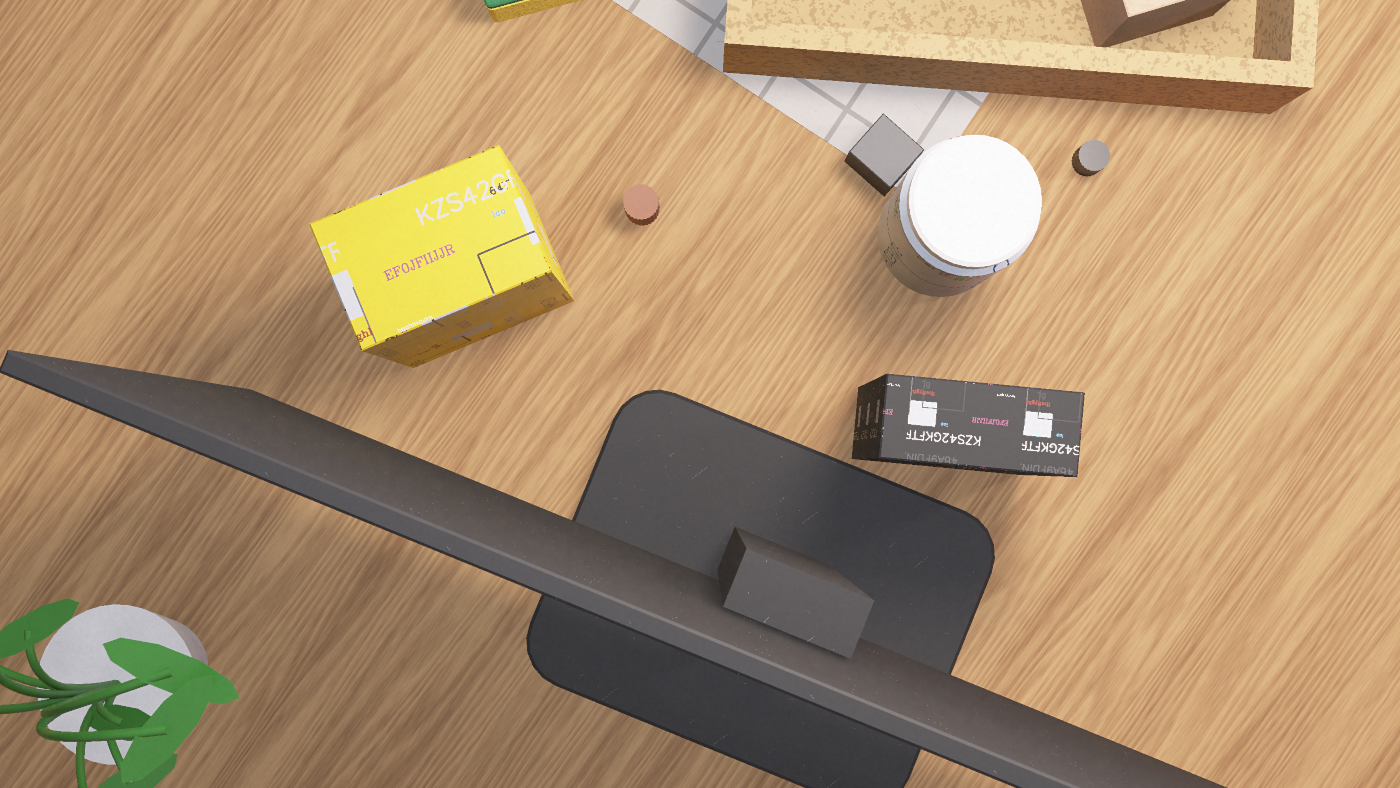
### How far back from the lens is the box at (x=442, y=261)?
Options: 1.507 meters | 0.900 meters | 4.223 meters | 2.523 meters
0.900 meters

### How far back from the lens is the block at (x=883, y=155)?
Options: 2.648 meters | 0.644 meters | 1.653 meters | 1.032 meters
1.032 meters

### How far back from the lens is the cap at (x=641, y=204)?
Options: 1.749 meters | 0.367 meters | 1.040 meters | 0.618 meters
1.040 meters

### How far back from the lens is the spot at pixel (x=1155, y=141)?
Options: 0.546 meters | 2.088 meters | 0.279 meters | 1.068 meters
1.068 meters

### How far back from the lens is the spot at pixel (x=218, y=381)?
Options: 2.331 meters | 1.064 meters | 0.221 meters | 0.485 meters
1.064 meters

### How far back from the lens is the spot at pixel (x=251, y=463)?
Options: 0.409 meters | 0.639 meters
0.639 meters

